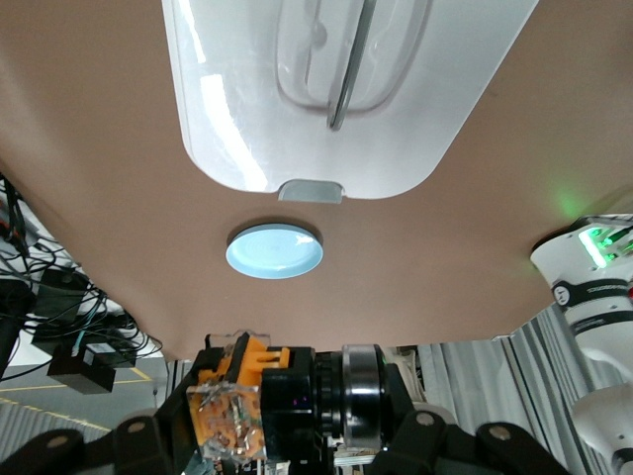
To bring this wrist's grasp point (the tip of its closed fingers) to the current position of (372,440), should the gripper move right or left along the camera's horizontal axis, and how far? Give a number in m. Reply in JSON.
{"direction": "right", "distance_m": 0.029}

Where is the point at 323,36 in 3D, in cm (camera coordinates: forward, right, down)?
(25.4, 0.3, -13.5)

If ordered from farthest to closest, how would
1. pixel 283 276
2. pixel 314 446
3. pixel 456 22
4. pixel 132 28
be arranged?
1. pixel 283 276
2. pixel 132 28
3. pixel 456 22
4. pixel 314 446

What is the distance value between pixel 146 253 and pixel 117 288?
18.0 centimetres

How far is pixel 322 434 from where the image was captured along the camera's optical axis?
0.416 ft

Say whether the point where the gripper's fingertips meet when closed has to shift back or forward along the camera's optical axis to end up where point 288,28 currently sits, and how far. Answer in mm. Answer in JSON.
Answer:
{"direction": "forward", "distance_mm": 84}

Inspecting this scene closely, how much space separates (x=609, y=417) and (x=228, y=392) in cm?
76.9

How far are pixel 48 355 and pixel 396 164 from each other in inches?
46.98

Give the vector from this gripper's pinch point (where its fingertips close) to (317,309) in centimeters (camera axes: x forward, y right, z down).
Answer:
(85.8, 0.9, 12.7)

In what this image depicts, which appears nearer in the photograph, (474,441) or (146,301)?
(474,441)

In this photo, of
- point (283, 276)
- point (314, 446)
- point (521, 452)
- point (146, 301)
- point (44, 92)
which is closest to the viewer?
point (521, 452)

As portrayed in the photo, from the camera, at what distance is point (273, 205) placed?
64.1 cm

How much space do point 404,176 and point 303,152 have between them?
0.103 meters

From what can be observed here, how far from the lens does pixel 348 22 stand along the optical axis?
0.246 m

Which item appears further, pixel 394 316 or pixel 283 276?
pixel 394 316

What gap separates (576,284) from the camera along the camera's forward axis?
0.738 meters

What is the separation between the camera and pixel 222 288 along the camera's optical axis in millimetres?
882

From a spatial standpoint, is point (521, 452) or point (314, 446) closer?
point (521, 452)

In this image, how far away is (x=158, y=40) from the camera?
0.397 meters

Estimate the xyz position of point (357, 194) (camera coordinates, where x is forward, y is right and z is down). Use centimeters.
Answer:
(38.8, 3.9, -4.5)

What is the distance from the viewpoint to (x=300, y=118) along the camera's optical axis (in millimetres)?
306

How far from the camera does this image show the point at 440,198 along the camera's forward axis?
663 millimetres

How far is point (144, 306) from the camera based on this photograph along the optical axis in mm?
927

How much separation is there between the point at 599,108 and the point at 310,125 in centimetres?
45.9

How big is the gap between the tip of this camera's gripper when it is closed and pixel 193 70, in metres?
0.216

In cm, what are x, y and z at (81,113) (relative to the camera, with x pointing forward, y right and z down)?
(46.1, -28.8, -15.3)

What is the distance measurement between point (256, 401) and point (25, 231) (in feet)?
2.123
